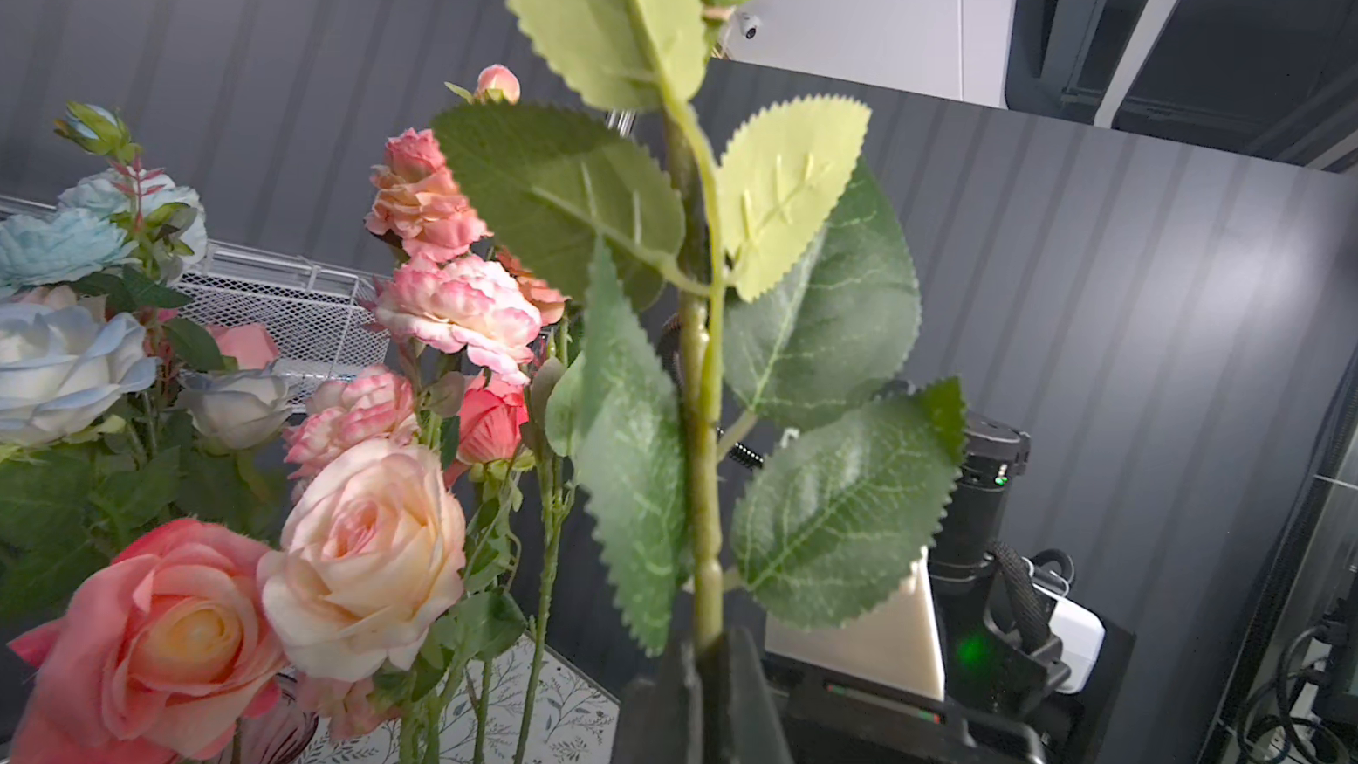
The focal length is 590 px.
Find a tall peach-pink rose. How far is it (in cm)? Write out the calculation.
Location: (159, 658)
Endpoints: (76, 590), (206, 758)
Size in the image = sqrt((206 - 76)**2 + (758 - 590)**2) = 212 px
Physical size ~ 6.9 cm
Distance = focal length * physical size / size in the image = 590 * 6.9 / 212 = 19.2 cm
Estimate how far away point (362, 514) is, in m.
0.228
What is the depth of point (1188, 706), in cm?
65.6
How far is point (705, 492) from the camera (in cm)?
9.0
